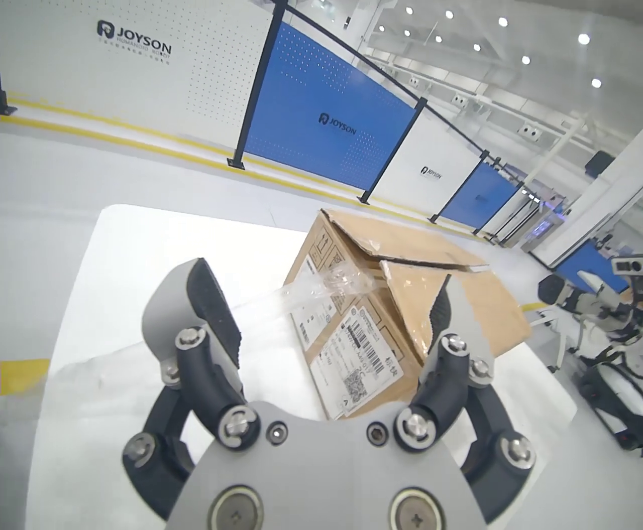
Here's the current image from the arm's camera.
how far is the surface at x=560, y=184 from the box at x=402, y=300 in real life
Report lengths in feet.

21.8 ft

Is it the surface at x=113, y=422 or the surface at x=560, y=184 that's closer to the camera?

the surface at x=113, y=422

Estimate how far from the lens the box at x=402, y=300 is. Report lengths in feet.

0.7 ft

Of the two, the surface at x=84, y=347 and the surface at x=546, y=109, which is closest to the camera?

the surface at x=84, y=347

how far the surface at x=113, y=422 from the surface at x=319, y=350
Report lengths in feet.

0.7 ft

From where this photo was taken, how far away is the surface at x=498, y=212 (feet)?

12.4 ft

How far is the surface at x=319, y=350 from where the picture was taken (feet)?

1.0 ft

